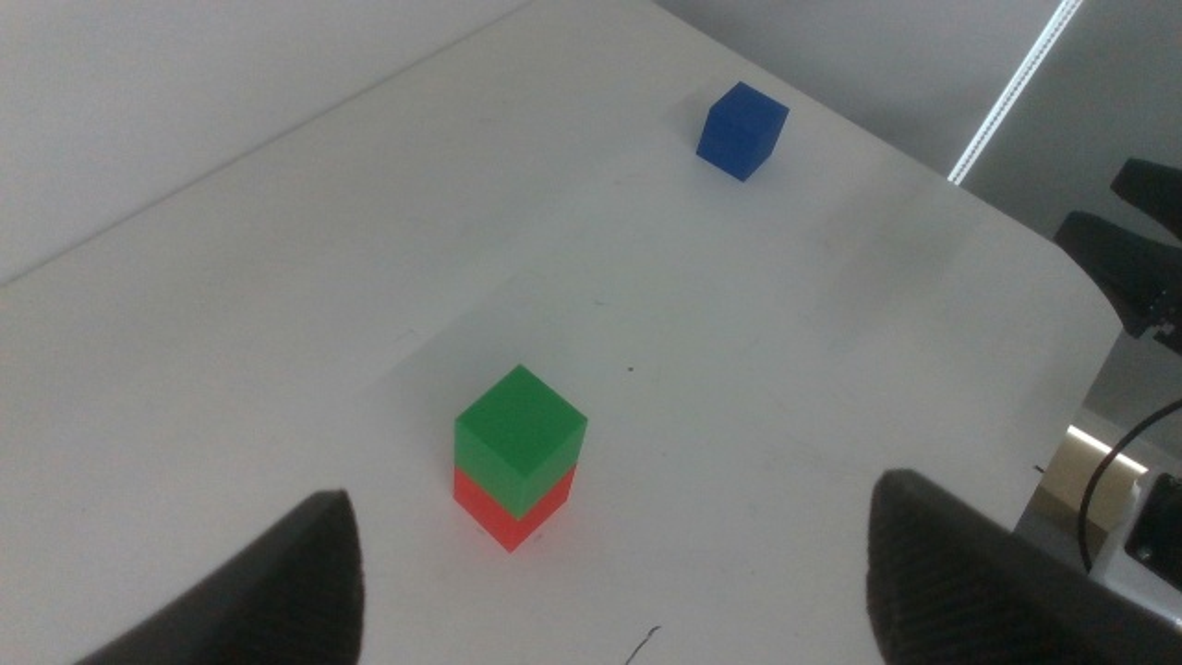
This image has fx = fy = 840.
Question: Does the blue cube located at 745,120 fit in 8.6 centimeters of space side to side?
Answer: Yep.

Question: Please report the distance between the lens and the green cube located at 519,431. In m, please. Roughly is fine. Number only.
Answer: 0.42

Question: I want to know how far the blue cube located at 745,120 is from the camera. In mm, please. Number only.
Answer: 714

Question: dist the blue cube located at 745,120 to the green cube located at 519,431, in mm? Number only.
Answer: 410

